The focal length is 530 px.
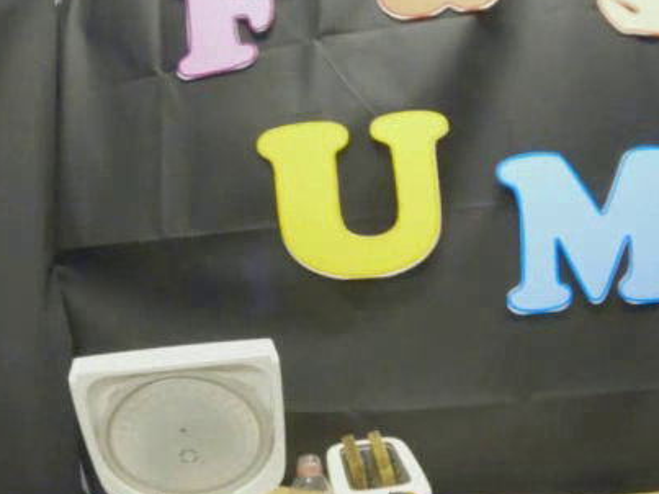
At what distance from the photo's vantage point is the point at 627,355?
85.9cm

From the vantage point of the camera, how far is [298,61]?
103.8 centimetres

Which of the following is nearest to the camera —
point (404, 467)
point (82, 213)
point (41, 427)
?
point (404, 467)

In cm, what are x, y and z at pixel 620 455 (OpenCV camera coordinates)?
(59.3, 45.0, 84.7)

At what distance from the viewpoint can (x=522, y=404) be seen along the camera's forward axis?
0.912m

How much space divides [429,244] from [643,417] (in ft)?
1.917

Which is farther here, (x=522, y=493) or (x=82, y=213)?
(x=82, y=213)

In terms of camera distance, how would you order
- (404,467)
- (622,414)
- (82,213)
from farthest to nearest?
(82,213) > (622,414) > (404,467)

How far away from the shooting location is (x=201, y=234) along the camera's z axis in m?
1.058

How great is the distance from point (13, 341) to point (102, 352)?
0.697ft

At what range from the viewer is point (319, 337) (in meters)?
1.007

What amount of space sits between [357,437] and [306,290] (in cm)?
35.4

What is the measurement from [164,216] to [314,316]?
1.331 feet

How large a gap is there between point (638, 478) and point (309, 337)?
77.0cm

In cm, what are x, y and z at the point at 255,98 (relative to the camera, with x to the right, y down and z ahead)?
(-14.9, -35.6, 105.7)

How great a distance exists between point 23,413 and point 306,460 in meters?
0.677

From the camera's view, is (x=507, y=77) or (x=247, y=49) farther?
(x=247, y=49)

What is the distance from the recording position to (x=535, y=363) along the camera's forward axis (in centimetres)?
90.8

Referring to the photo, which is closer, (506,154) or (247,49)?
(506,154)

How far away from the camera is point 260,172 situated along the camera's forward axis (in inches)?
40.82

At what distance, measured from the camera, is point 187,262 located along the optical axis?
1.063 meters

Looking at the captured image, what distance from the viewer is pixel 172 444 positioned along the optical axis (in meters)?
0.593

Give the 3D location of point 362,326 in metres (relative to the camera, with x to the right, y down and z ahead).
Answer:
(0.064, 0.171, 0.989)
